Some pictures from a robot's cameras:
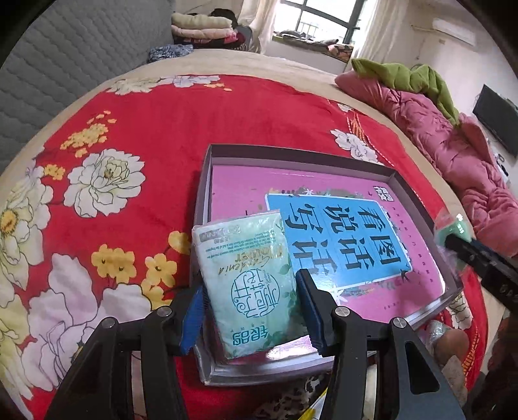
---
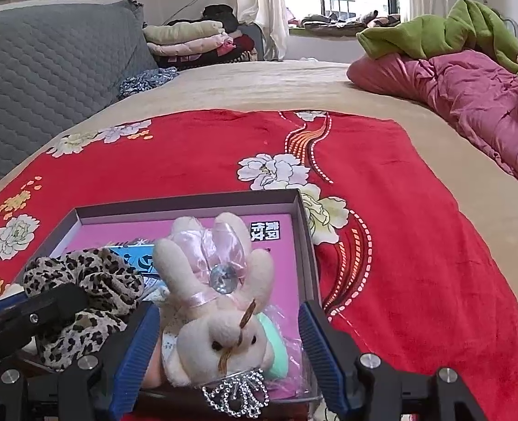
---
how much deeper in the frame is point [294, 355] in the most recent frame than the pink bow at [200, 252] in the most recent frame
By about 2.4cm.
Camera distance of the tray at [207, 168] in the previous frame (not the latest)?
I'd estimate 19.1cm.
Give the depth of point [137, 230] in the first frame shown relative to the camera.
Maybe 14.9cm.
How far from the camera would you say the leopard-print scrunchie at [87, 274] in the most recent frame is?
It's roughly 15.7cm from the lens.
